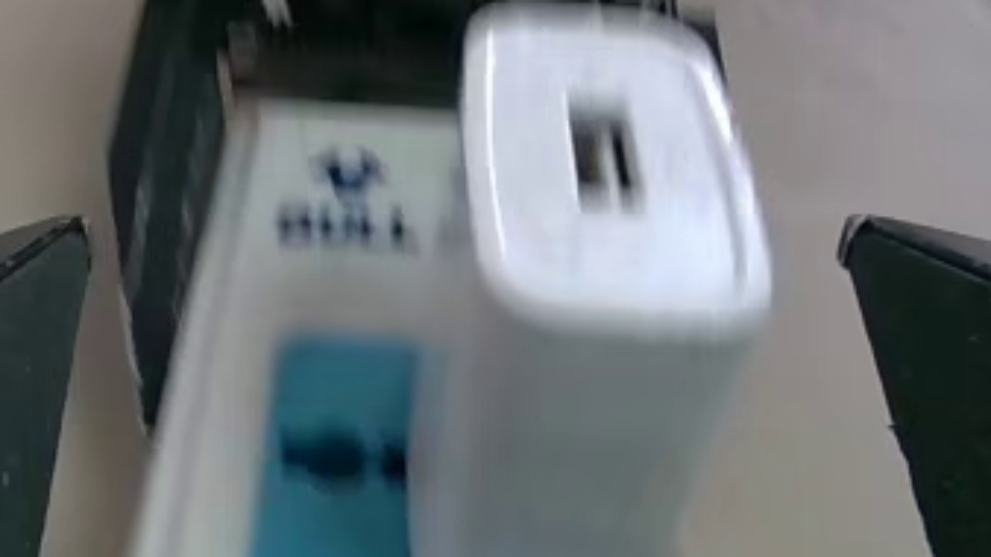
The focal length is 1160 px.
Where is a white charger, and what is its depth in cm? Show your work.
Location: (611, 268)
Edges: (459, 305), (750, 345)
Size in the image = √((750 - 459)² + (345 - 305)²) = 294 px
Physical size ≈ 2.2 cm
Depth = focal length · physical size / size in the image = 1160 · 2.2 / 294 = 8.7 cm
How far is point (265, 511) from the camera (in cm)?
12.0
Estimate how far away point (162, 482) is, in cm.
12.1
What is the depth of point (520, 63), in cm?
10.8
